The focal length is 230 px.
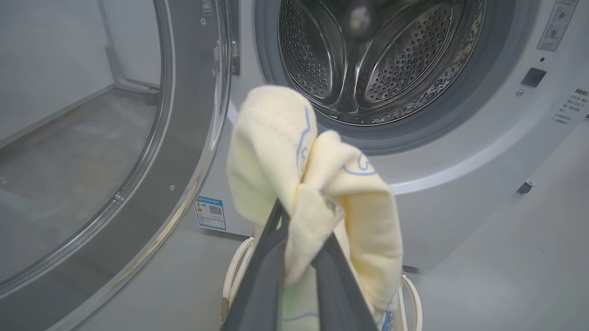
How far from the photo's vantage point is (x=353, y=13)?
0.54 meters

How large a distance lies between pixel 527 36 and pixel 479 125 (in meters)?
0.12

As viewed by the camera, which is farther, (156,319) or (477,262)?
(477,262)

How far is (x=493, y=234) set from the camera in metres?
0.73

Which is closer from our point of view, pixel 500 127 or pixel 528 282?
pixel 500 127

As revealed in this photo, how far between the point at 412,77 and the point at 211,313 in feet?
2.37

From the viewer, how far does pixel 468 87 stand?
11.76 inches

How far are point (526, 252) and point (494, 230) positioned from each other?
106 millimetres

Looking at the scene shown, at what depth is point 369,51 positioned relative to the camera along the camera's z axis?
585 mm

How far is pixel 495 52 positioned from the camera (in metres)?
0.27

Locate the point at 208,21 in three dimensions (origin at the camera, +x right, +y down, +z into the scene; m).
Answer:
(-0.101, -0.160, 0.260)

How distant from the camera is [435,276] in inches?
22.72

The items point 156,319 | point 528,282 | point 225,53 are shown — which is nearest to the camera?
point 225,53

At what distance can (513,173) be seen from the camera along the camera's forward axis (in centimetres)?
34.1

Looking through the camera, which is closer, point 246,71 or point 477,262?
point 246,71

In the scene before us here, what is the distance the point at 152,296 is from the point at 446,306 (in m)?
0.66

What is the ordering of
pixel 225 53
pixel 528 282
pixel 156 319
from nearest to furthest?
1. pixel 225 53
2. pixel 156 319
3. pixel 528 282

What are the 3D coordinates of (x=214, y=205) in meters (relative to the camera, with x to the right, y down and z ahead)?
(-0.168, 0.100, 0.475)

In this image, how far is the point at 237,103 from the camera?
13.68 inches

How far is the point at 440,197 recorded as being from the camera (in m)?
0.40

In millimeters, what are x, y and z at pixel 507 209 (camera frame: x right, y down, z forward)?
(836, 201, 851)

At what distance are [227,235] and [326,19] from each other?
0.59 meters

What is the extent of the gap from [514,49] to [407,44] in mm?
351
